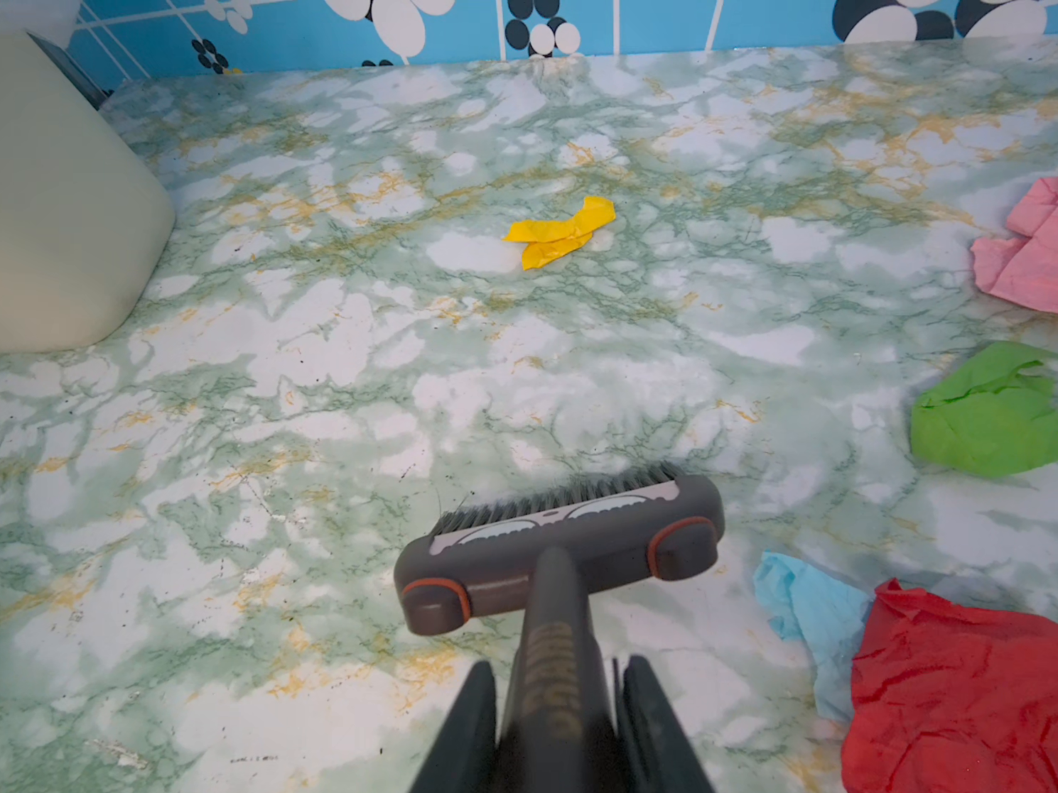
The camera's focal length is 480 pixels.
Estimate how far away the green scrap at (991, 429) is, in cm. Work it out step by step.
True span ≈ 7.1 cm
Edges: (978, 353), (999, 476)
Span in the image = √((999 - 978)² + (476 - 353)²) = 125 px
Distance from the camera = focal length · true span / span in the image = 480 · 7.1 / 125 = 27.3 cm
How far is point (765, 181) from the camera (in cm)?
37.2
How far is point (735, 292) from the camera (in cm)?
33.3
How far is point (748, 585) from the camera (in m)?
0.256
